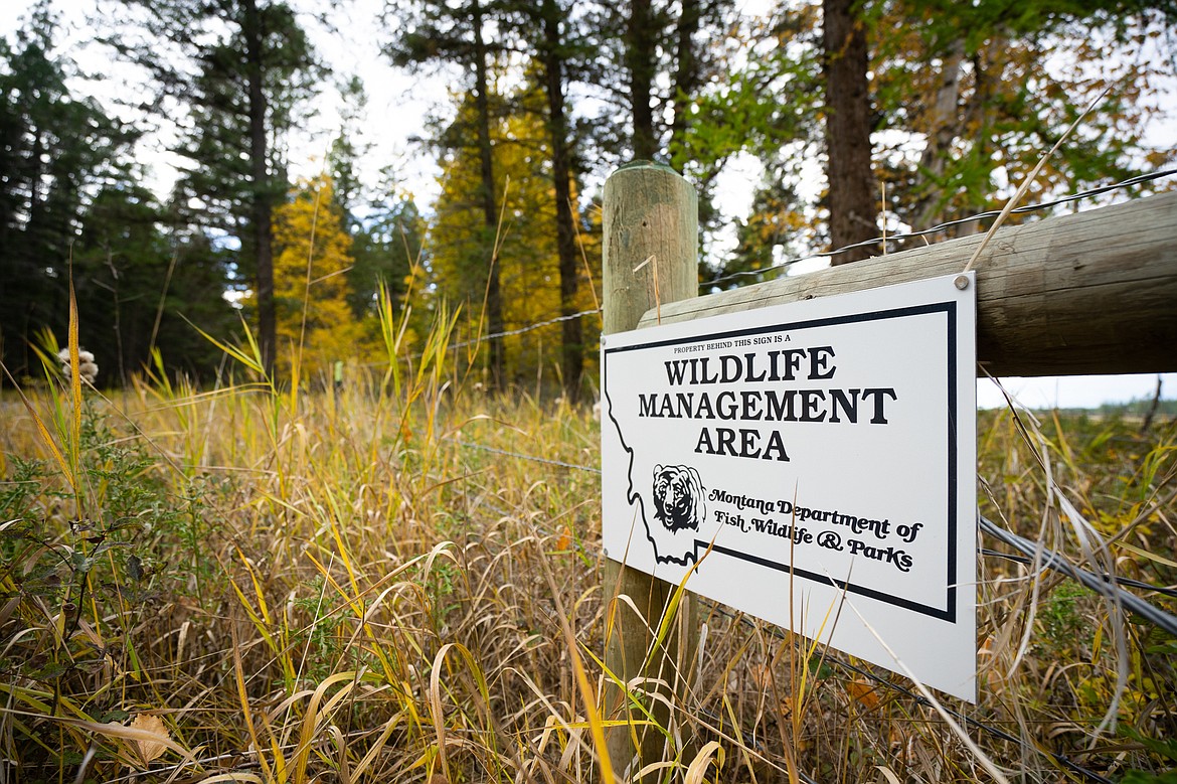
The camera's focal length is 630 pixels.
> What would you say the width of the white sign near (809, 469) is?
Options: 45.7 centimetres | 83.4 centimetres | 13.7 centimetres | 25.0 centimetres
45.7 centimetres
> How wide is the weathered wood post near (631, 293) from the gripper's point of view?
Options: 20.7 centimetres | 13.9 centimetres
13.9 centimetres
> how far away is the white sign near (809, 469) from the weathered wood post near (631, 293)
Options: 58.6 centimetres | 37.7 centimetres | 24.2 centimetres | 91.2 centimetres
37.7 centimetres
